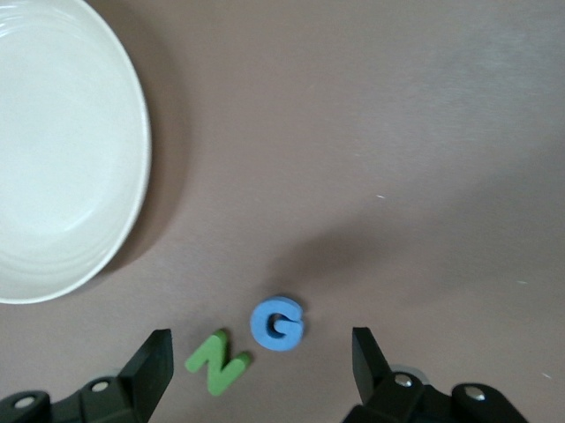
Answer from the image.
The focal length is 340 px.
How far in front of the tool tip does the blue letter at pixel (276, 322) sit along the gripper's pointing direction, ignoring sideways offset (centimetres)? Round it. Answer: around 4 cm
